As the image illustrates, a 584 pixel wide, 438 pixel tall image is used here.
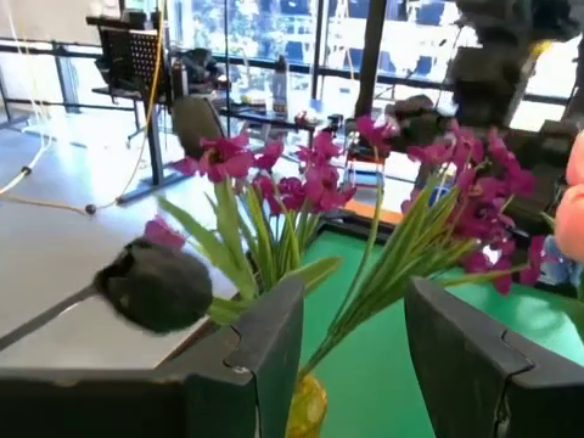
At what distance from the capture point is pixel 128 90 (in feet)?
8.07

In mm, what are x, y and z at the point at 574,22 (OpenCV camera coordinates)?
(283, -197, 372)

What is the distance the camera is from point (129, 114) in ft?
13.72

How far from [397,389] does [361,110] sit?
0.82m

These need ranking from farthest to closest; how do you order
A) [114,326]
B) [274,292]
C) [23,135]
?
[23,135], [114,326], [274,292]

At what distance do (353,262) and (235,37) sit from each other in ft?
11.45

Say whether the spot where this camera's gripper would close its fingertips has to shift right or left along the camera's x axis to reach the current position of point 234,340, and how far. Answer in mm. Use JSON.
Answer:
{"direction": "left", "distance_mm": 28}

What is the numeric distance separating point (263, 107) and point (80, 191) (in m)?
1.73

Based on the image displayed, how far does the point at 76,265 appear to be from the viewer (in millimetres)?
2246

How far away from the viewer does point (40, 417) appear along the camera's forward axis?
0.118ft

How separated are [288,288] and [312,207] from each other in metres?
0.24

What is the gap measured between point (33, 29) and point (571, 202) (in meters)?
4.71

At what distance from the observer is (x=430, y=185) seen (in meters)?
0.27

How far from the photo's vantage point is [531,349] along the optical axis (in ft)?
0.21

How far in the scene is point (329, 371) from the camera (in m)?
0.47

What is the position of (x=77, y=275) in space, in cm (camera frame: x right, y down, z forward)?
(-113.4, 30.1, 216.5)

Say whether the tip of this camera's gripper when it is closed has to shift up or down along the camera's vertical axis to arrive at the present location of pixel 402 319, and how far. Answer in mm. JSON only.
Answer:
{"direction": "down", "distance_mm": 126}

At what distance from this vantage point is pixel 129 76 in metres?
2.41

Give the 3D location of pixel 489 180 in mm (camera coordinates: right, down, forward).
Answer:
(140, -27, 268)

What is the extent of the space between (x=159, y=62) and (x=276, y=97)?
0.69 m

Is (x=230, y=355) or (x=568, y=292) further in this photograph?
(x=568, y=292)

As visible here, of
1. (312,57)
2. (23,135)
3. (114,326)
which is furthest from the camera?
(23,135)

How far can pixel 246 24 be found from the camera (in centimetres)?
358.8

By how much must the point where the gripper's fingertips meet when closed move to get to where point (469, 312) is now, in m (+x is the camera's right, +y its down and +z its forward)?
(0.018, -0.001, -0.030)

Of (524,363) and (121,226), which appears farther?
(121,226)

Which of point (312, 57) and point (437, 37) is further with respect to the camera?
point (312, 57)

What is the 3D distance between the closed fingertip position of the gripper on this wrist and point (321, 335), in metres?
0.44
